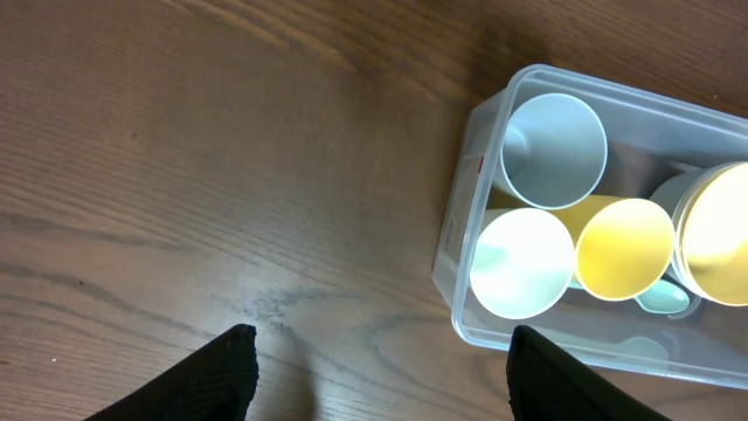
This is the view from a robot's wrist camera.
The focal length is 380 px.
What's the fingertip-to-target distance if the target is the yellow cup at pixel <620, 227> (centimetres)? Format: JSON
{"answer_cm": 25.5}

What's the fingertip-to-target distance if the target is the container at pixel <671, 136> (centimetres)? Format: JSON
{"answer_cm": 32.6}

